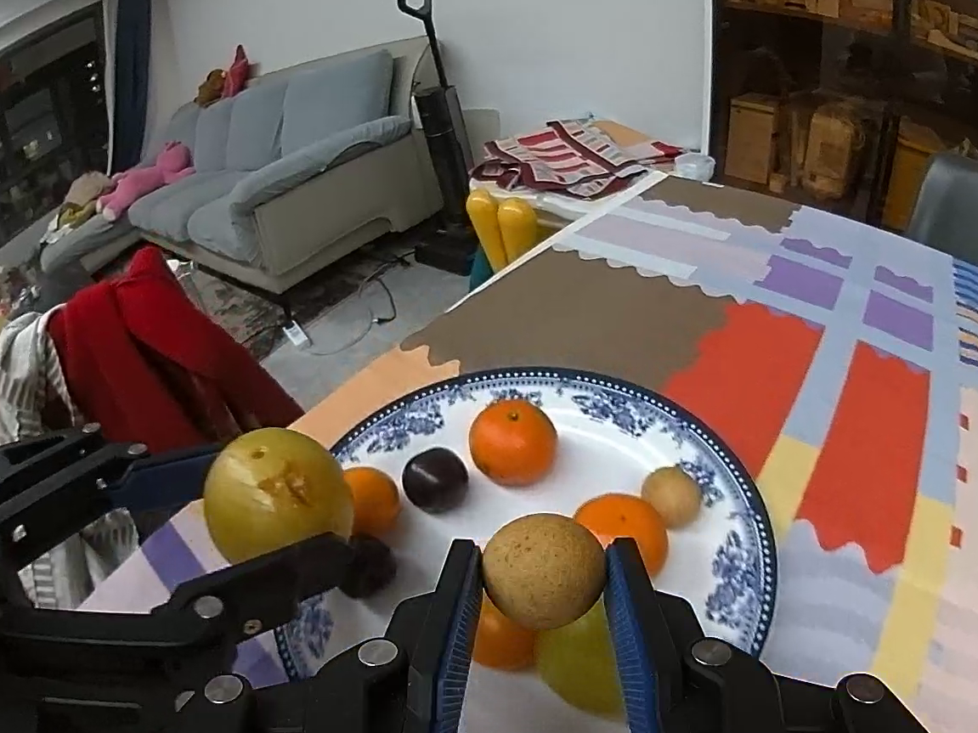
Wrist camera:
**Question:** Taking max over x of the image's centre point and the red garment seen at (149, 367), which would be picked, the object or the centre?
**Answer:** the centre

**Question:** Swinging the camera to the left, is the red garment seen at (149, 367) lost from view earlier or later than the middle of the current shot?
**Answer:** later

